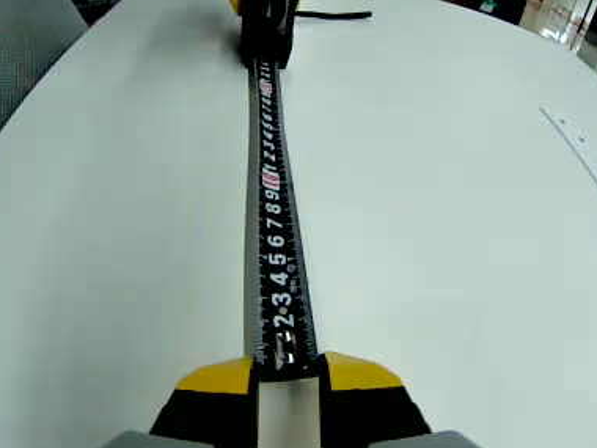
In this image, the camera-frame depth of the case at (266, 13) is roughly 0.229 metres.
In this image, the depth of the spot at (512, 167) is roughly 0.230 metres.
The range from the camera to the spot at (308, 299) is 0.142 metres.
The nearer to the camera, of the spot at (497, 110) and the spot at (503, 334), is the spot at (503, 334).
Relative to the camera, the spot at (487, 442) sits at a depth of 0.112 metres.
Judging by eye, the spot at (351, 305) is 0.151 metres from the camera.
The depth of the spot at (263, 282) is 0.143 metres.
